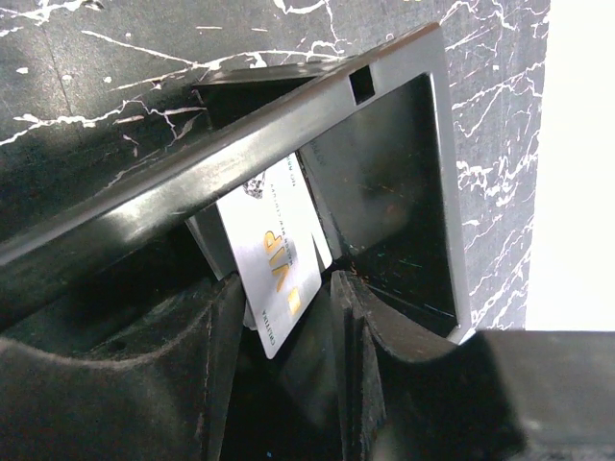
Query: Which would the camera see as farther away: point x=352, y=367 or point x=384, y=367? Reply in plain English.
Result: It would be point x=352, y=367.
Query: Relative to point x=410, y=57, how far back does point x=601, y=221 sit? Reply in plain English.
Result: About 0.277 m further away.
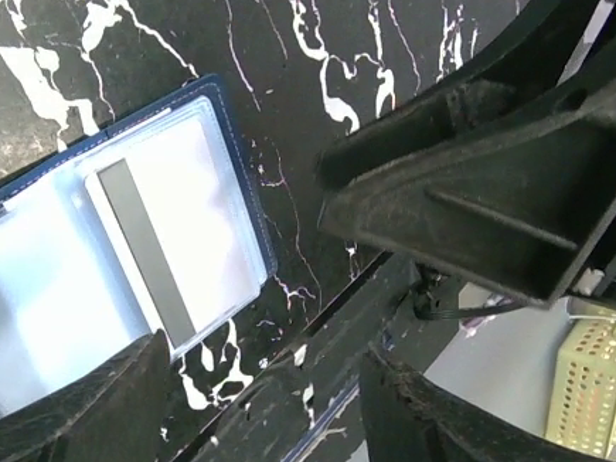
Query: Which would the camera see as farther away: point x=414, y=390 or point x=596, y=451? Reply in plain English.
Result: It would be point x=596, y=451.
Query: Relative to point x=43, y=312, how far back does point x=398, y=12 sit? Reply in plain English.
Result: About 0.150 m further away.
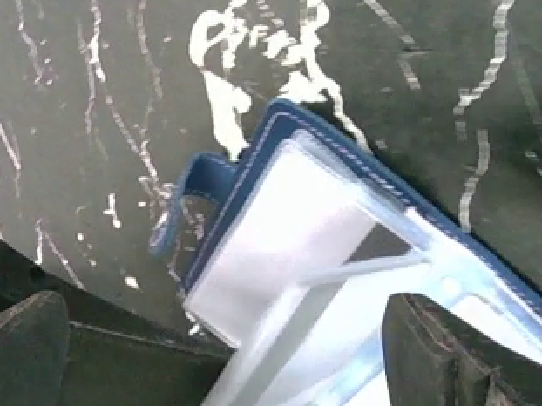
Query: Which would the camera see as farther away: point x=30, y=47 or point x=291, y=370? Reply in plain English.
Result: It would be point x=30, y=47.
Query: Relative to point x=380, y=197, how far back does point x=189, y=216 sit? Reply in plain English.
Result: About 0.064 m further away.
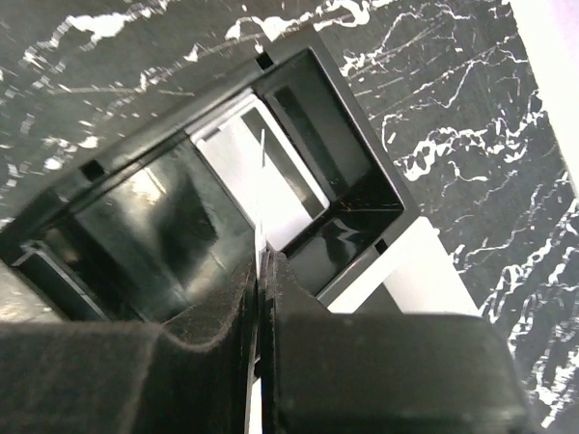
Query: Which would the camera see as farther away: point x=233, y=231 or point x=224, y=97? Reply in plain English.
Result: It would be point x=233, y=231.
